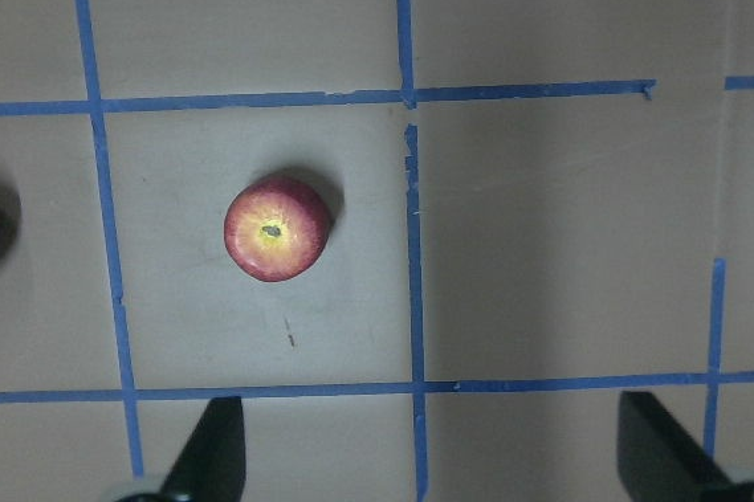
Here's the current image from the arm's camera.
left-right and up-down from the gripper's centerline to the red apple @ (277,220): 84 mm left, 5 mm up
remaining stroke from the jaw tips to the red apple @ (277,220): 260 mm
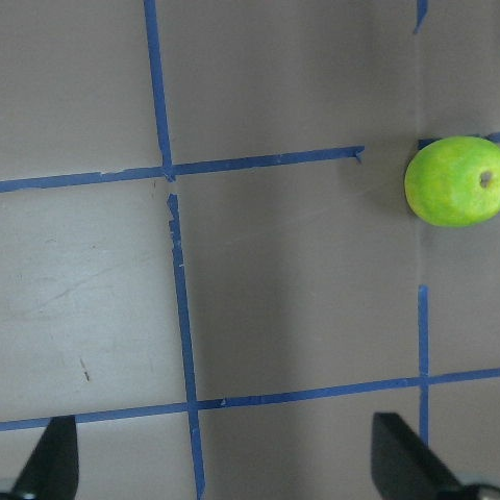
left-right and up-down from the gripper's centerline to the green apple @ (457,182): 212 mm right, 87 mm up
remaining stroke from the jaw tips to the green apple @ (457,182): 253 mm
